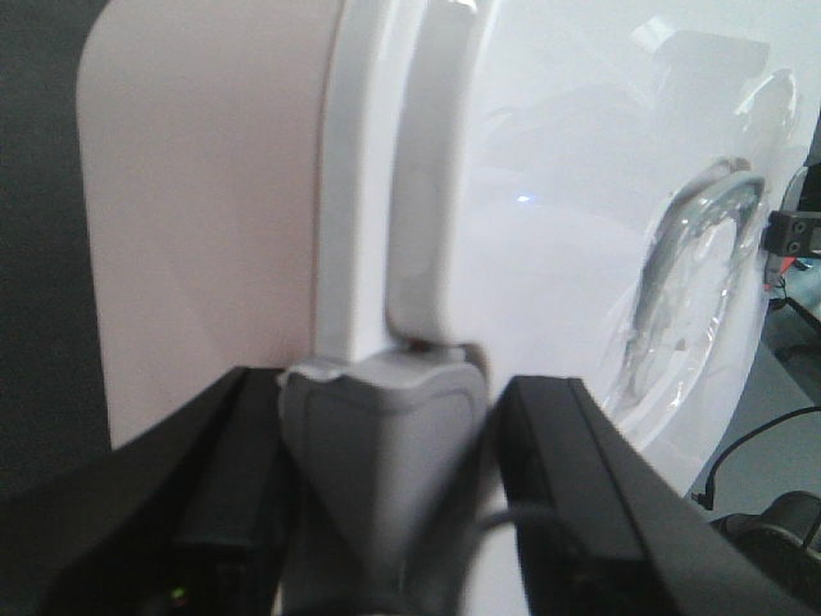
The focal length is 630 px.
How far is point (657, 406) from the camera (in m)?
0.262
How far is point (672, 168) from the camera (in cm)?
17.2
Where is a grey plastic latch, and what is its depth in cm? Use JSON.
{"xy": [380, 429], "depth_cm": 8.9}
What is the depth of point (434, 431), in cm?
9.7
